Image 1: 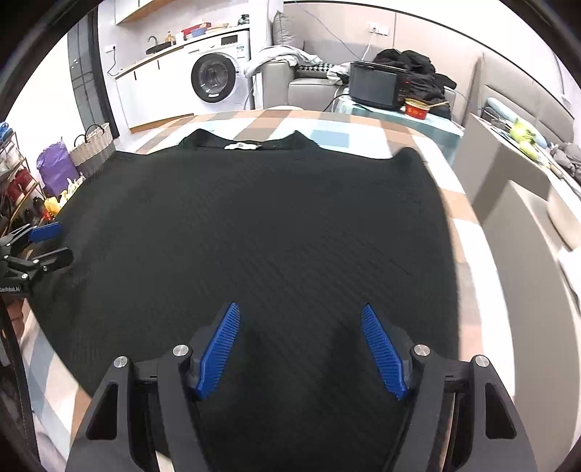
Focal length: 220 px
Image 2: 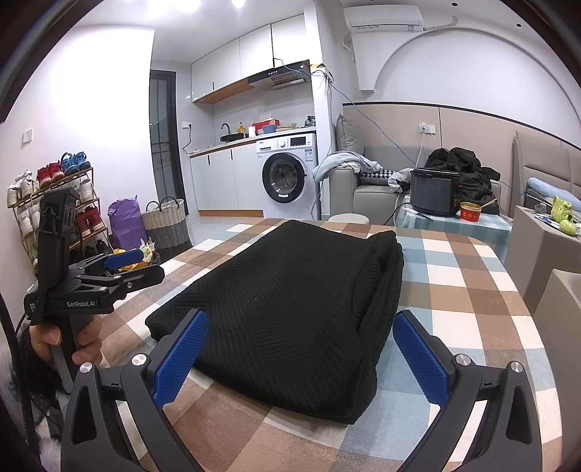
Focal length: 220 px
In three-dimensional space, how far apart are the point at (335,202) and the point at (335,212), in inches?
3.4 inches
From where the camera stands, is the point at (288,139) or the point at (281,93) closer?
The point at (288,139)
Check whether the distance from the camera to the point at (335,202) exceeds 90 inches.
Nope
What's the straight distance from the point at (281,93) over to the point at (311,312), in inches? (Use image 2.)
110.5 inches
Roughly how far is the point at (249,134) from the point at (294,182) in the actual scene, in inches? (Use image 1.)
8.5 inches
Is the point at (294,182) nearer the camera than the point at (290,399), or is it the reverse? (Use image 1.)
The point at (290,399)
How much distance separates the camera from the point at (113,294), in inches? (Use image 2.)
6.1 inches
